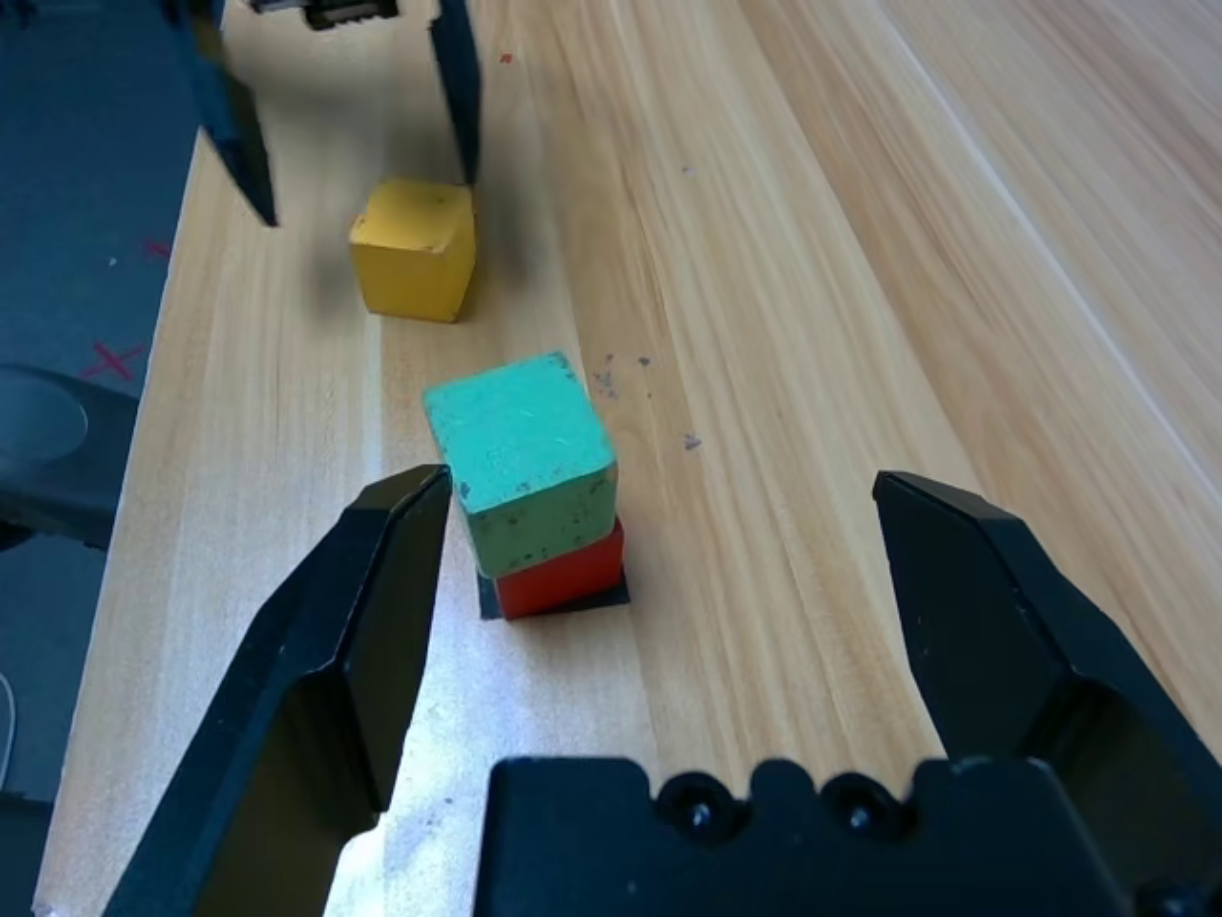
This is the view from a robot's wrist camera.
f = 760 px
Please work out how wide the yellow block located at (413, 234) is. Use millimetres. Just the number.
53
Quick one: depth of the yellow block located at (413, 234) (millimetres)? Just the number.
293
What's the range from the camera to the red block located at (587, 572) (millimetres)? Just the number.
237
Work out how far the yellow block located at (413, 234) is from the green block located at (524, 444). Use millimetres. Just the number.
140
Tell me how far into the scene the green block located at (524, 444) sits, measured from the camera. Use millimetres. Just the number.
195
